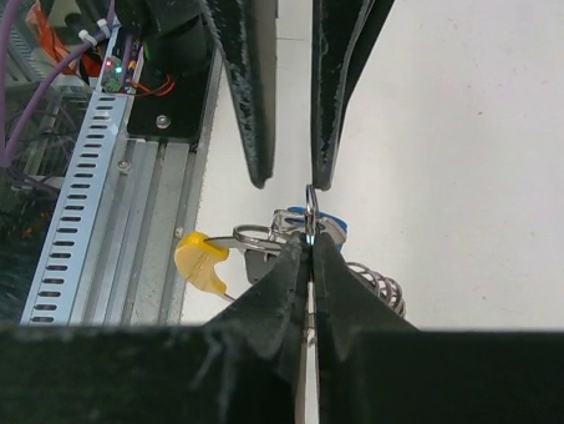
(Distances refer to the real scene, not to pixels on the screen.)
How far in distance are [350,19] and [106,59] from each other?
473 millimetres

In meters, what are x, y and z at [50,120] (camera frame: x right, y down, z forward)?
(-0.493, -0.196, 1.057)

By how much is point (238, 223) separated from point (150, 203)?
8.4 centimetres

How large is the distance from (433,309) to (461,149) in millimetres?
166

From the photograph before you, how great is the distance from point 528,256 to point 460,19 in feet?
0.952

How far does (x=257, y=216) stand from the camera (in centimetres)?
43.9

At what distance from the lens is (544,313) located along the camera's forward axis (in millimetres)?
398

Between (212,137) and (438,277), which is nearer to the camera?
(438,277)

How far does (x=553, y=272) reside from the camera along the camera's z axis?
0.413 metres

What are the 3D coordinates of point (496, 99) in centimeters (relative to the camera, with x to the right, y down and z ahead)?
(22.6, -11.9, 49.0)

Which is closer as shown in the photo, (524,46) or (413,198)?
(413,198)

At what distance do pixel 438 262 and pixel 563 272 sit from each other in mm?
112

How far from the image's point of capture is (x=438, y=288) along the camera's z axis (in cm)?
40.9

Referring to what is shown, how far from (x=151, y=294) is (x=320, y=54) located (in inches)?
13.26

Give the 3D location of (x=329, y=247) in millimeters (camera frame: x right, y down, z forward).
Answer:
(13, 9, 128)

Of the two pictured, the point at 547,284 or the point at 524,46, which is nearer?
the point at 547,284

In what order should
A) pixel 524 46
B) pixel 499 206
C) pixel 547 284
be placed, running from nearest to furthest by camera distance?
1. pixel 547 284
2. pixel 499 206
3. pixel 524 46

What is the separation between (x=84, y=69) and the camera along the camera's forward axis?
1.743ft

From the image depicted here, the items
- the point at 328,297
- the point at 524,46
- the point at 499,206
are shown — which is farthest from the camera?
the point at 524,46

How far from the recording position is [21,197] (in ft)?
2.832

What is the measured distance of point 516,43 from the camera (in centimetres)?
52.4

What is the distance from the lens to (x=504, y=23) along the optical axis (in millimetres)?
537

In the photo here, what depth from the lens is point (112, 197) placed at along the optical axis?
1.482 ft
